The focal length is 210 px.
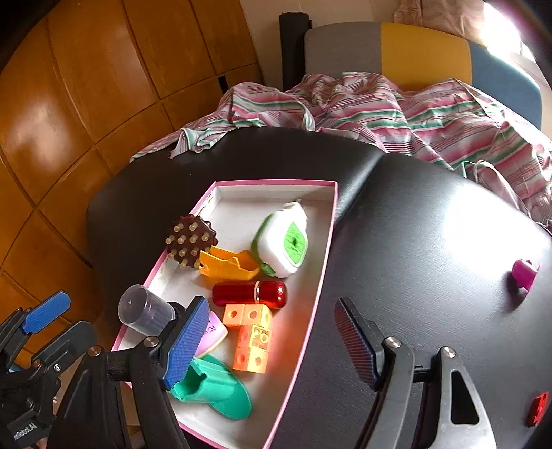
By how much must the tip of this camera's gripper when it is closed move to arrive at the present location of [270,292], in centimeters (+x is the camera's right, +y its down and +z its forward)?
(-0.2, 0.8, 5.4)

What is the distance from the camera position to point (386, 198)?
0.268 m

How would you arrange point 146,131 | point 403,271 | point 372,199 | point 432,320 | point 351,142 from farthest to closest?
point 146,131 > point 351,142 > point 372,199 > point 403,271 > point 432,320

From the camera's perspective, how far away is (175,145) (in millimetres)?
634

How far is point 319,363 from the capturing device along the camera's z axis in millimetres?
162

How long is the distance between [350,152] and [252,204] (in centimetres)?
21.9

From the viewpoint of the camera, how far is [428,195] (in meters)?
0.253

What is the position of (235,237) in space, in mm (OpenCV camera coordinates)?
(-46, -4, 269)

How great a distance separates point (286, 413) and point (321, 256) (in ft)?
0.528

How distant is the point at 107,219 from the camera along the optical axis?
17.31 inches

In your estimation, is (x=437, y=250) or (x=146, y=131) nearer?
(x=437, y=250)

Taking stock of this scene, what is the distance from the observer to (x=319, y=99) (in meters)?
0.578

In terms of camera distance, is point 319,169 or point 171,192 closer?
point 319,169

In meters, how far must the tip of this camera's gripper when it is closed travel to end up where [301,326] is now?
0.069

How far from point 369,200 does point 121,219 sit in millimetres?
512

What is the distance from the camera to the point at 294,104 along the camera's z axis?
0.504 meters

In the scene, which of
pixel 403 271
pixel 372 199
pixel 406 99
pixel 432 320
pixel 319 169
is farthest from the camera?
pixel 406 99

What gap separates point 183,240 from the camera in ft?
0.737

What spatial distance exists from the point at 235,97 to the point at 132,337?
71.5 centimetres

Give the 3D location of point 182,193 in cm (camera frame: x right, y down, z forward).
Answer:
(-17.9, -9.6, 39.6)

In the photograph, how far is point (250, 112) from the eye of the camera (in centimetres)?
56.5

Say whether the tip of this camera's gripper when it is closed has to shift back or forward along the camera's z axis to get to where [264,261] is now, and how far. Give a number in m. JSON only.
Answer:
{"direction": "forward", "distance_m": 0.063}

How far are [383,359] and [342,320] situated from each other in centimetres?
3.9

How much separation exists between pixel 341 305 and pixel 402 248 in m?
0.161

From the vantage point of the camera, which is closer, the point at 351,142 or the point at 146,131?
the point at 351,142

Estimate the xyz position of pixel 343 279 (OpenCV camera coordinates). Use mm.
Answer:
(75, 40, 210)

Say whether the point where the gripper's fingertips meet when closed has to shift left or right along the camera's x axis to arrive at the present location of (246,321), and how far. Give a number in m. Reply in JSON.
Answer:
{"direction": "left", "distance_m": 0.022}
